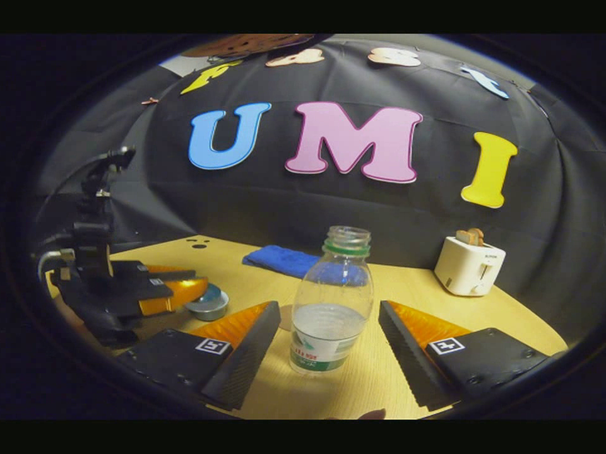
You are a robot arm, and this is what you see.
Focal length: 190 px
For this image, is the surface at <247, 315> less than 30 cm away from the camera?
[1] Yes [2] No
[1] Yes
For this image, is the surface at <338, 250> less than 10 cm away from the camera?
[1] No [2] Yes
[1] No
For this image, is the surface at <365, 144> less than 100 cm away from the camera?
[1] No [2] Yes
[2] Yes
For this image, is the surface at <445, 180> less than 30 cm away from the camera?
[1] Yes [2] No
[2] No
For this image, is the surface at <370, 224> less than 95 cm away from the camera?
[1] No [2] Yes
[2] Yes
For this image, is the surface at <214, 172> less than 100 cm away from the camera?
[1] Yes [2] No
[1] Yes
